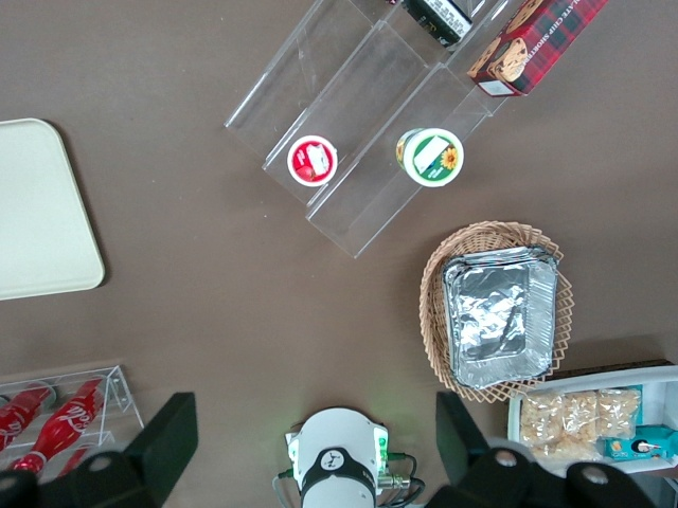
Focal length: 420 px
So how far away from us is the spot at pixel (303, 26) in this picture?
[A] 53.4 cm
[B] 79.6 cm
Answer:
[A] 53.4 cm
From the camera's viewpoint, is the spot at pixel (191, 113) closer in than the spot at pixel (313, 440)?
[A] No
[B] Yes
Answer:
[B] Yes
How far does the camera sit from the spot at pixel (313, 411)?
[A] 45.7 cm
[B] 28.8 cm
[C] 72.6 cm
[D] 18.1 cm
Answer:
[C] 72.6 cm
Measure how far the spot at pixel (191, 113) and the spot at pixel (422, 29) are from each other.
[A] 32.1 cm
[B] 53.4 cm
[C] 88.8 cm
Answer:
[A] 32.1 cm
